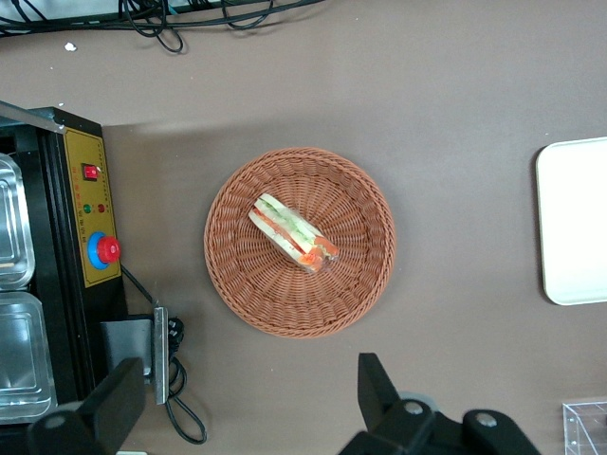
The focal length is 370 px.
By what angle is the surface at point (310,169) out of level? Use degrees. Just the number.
58

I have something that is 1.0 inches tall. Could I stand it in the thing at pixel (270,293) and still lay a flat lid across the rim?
yes

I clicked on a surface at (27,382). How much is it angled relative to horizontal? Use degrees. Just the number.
3

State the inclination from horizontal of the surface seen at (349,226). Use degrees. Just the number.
3

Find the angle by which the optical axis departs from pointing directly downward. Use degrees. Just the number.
5

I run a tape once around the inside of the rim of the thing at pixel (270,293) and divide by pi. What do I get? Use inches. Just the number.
10.8

